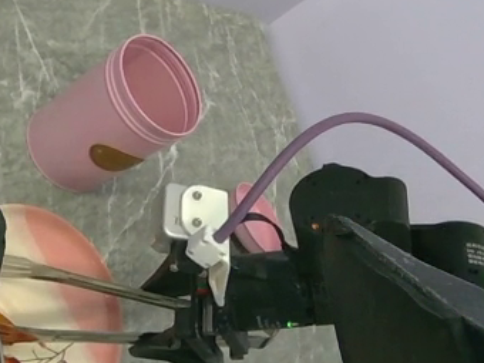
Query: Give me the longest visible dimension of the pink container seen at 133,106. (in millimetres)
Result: Roughly 183 millimetres.
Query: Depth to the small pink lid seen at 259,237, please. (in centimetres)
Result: Roughly 79.5 centimetres.
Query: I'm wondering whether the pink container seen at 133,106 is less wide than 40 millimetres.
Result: No.
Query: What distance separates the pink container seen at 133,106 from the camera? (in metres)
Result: Roughly 0.488 metres.
